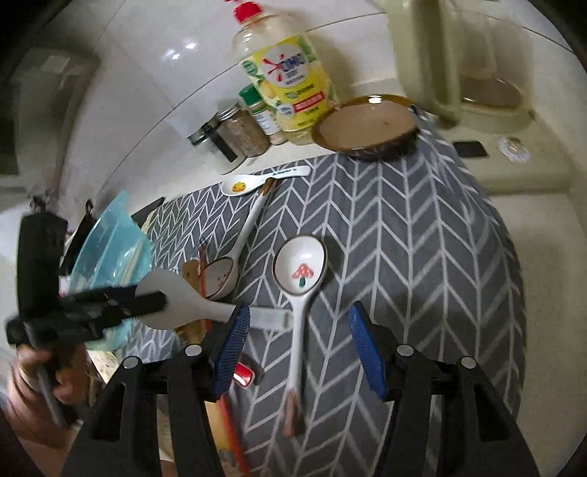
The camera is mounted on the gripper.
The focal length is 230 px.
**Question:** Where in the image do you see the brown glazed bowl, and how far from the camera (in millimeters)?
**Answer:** x=367, y=127, 254 millimetres

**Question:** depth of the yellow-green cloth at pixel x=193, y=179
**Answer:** not in the image

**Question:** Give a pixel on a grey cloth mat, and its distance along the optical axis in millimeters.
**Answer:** x=422, y=228, 169 millimetres

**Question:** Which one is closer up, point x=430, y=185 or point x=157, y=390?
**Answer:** point x=157, y=390

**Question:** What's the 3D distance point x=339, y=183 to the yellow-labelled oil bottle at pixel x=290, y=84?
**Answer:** 144 millimetres

